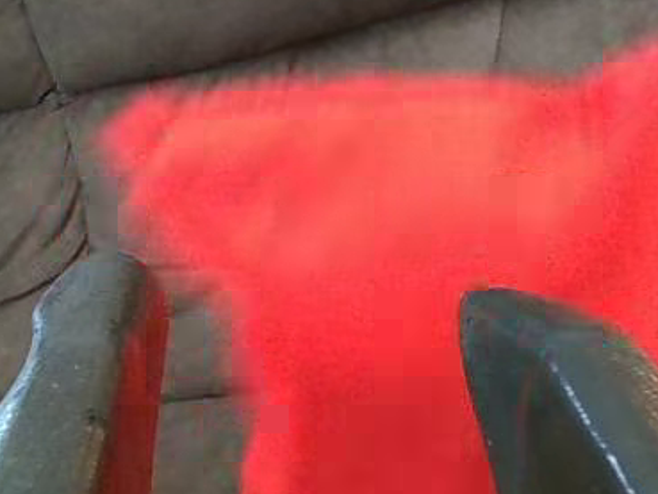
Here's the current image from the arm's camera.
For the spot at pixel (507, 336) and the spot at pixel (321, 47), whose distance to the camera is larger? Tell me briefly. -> The spot at pixel (321, 47) is deeper.
